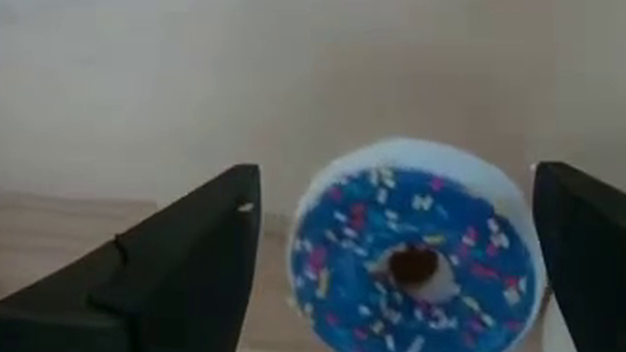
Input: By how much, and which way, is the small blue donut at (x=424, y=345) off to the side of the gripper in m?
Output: right by 0.004 meters
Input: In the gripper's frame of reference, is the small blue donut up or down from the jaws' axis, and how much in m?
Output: down by 0.028 meters
